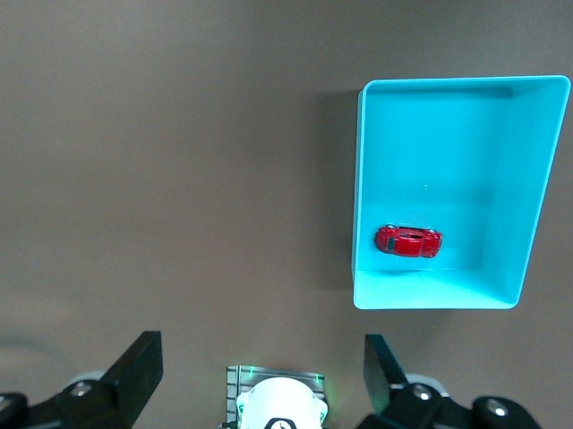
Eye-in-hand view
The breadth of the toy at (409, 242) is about 4.9 centimetres.
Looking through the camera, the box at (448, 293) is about 53.2 centimetres away.
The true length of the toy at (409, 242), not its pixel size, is 10.3 centimetres.
